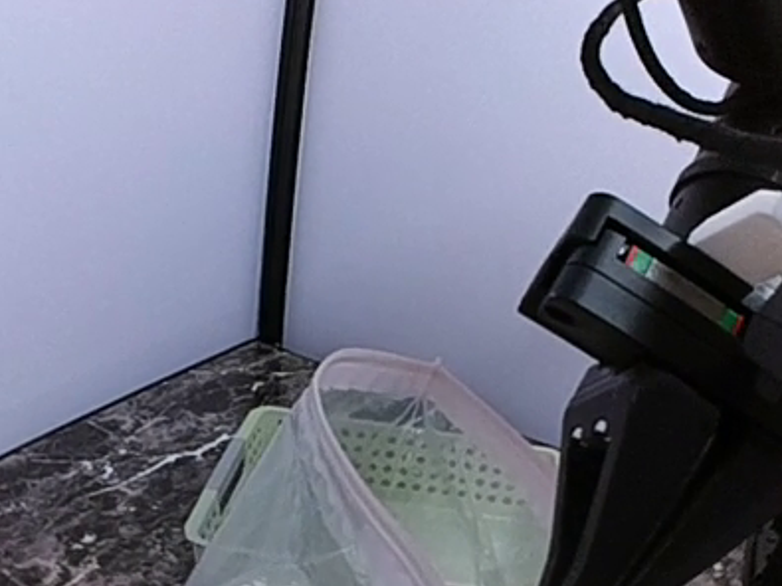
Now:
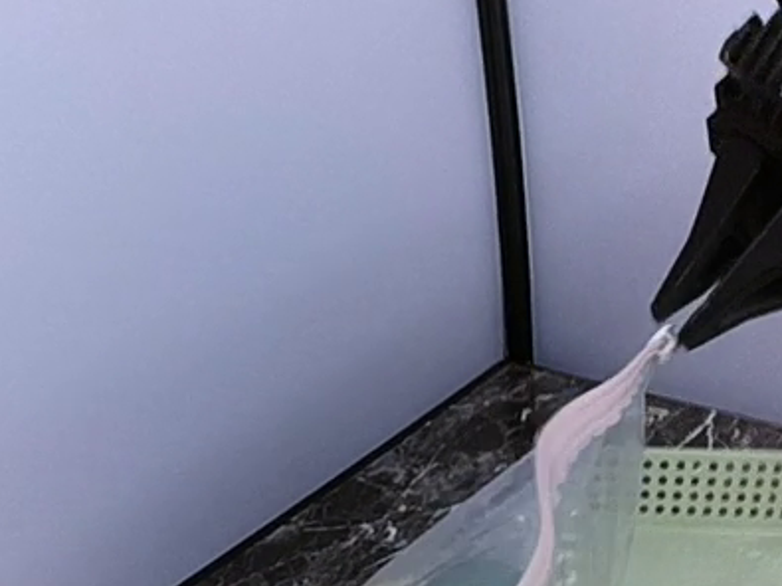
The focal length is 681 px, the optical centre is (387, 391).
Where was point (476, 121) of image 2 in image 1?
[261, 110]
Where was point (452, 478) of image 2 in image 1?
[174, 431]
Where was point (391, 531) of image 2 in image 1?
[107, 470]
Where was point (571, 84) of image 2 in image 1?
[355, 88]
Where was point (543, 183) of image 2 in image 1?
[314, 177]
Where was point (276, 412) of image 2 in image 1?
[21, 347]
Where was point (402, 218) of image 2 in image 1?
[170, 187]
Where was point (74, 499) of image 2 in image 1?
out of view
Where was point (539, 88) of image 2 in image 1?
[327, 88]
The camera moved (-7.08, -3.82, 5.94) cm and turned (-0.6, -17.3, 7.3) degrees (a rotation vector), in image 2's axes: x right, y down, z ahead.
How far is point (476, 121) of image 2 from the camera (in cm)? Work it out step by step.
Match in image 1: (261, 110)
Lens distortion: too large to triangulate
Depth by eye ≈ 83.4 cm
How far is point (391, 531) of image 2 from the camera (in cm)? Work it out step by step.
Match in image 1: (107, 470)
Lens distortion: too large to triangulate
Depth by eye ≈ 63.7 cm
